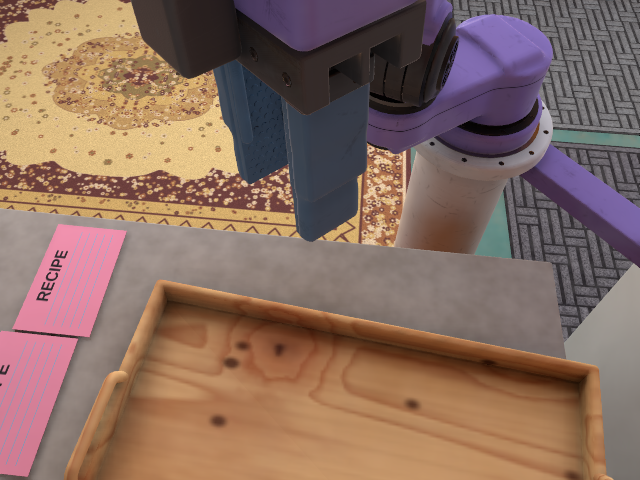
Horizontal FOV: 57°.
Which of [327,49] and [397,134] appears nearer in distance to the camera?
[327,49]

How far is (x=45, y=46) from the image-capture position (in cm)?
221.3

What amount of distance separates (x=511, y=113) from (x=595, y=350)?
72.0cm

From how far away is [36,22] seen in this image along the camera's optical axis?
2.294m

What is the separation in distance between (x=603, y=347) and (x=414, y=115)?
797mm

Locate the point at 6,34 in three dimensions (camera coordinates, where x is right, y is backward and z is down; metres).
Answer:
(-1.201, -2.247, -0.787)

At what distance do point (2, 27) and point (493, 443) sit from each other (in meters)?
2.448

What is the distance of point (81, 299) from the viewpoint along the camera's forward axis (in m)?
0.589

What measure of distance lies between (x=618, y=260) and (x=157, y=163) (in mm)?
1451

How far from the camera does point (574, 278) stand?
1695mm

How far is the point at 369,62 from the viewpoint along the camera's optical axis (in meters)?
0.180

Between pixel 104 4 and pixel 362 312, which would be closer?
pixel 362 312

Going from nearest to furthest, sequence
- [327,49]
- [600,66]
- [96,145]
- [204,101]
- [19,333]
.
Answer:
[327,49] → [19,333] → [96,145] → [204,101] → [600,66]

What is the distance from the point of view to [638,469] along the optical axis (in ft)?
3.076

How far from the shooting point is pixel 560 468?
503mm

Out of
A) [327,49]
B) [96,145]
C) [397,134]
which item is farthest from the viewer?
[96,145]

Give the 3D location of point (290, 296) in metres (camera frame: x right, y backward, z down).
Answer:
(-0.030, -0.601, 0.058)

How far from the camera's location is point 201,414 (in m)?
0.520

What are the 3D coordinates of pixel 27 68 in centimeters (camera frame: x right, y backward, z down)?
(-106.7, -213.9, -62.6)

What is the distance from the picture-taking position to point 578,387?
0.545m

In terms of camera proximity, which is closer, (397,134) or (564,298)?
(397,134)

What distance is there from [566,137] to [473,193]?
5.030ft

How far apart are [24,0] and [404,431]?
252.0 cm
